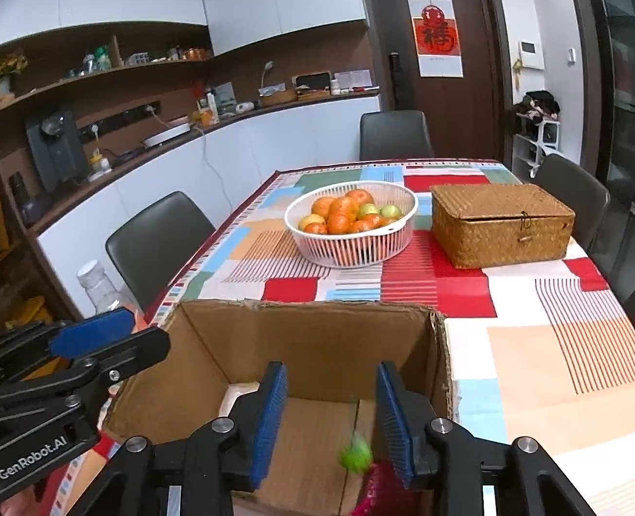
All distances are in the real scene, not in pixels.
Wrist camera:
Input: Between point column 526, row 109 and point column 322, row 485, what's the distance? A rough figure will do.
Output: 2.3 m
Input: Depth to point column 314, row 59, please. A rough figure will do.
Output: I'd estimate 1.8 m.
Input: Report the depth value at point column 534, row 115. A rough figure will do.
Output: Its depth is about 1.4 m.
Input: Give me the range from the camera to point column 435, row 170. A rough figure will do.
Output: Point column 435, row 170 sits about 0.9 m away.
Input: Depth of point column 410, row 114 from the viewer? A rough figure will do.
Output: Maybe 1.5 m.
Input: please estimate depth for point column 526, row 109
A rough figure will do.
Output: About 1.5 m from the camera.
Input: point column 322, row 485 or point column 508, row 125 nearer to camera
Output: Should be point column 322, row 485.
